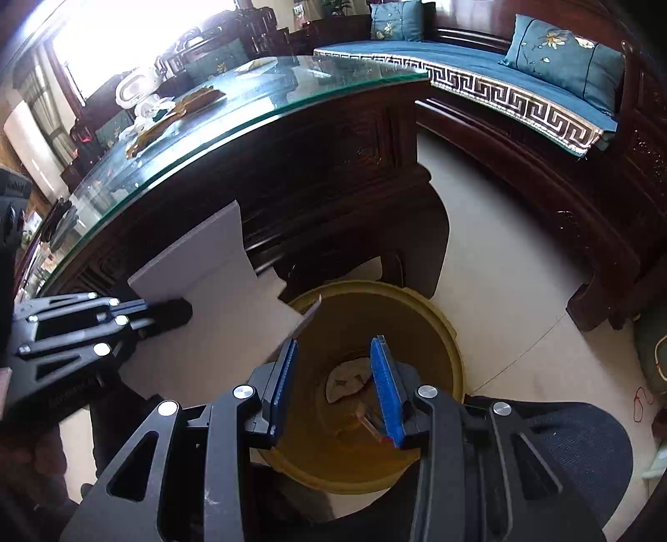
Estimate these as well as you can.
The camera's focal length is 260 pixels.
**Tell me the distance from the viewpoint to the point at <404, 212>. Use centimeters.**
Roughly 33.4 centimeters.

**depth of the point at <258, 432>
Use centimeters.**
The depth is 6.0 centimeters.

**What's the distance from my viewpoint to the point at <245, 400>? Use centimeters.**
7.0 centimeters or so.

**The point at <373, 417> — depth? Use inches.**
Close to 17.8 inches.

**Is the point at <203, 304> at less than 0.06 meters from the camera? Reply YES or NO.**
NO

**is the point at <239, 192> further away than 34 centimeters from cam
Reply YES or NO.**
NO

